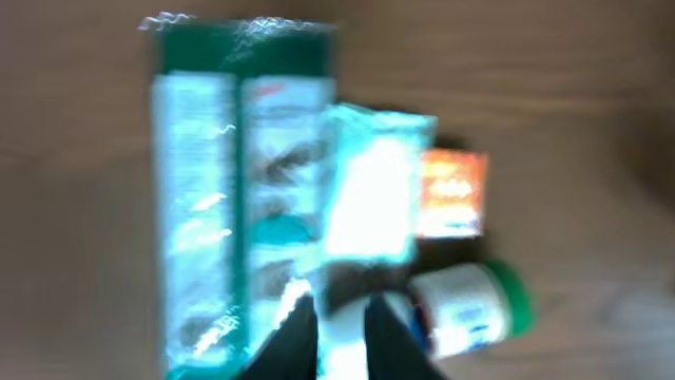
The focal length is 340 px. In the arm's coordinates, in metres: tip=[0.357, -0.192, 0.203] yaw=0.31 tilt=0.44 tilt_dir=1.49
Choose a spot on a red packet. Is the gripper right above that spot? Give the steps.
Red packet: at (454, 168)
Where the gripper would land: (298, 219)
Offset right in the image ≈ 0.130 m
Offset up in the image ≈ 0.043 m
Image right, in the arm's axes = (cos(yaw), sin(yaw)) = (cos(0.31), sin(0.31)) = (0.952, 0.305)
Image up, in the arm's axes = (-sin(yaw), cos(yaw)) = (-0.305, 0.952)
Move = offset right × image right + offset up × image up = 0.130 × (0.952, 0.305) + 0.043 × (-0.305, 0.952) = (0.111, 0.081) m
Target = tip + move = (0.357, -0.192) + (0.111, 0.081) = (0.468, -0.111) m
Distance to move = √(0.111² + 0.081²) = 0.137 m
Lined up (within 0.02 m)? 0.137 ≥ 0.02, so no
